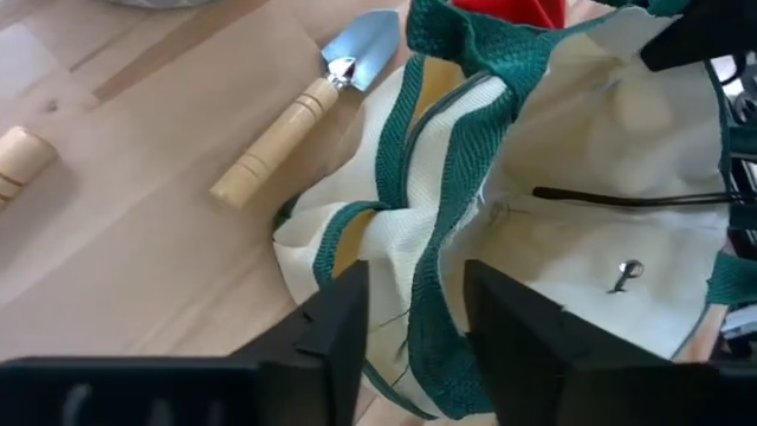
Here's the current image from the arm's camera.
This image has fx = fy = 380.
1. If the next step is backing off from the wooden tool handle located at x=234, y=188, which way, right or left in the camera image, should the gripper head?
right
2. If the gripper is at the image centre, which way, left or right, must it move in the image to get away from the wooden tool handle?
right
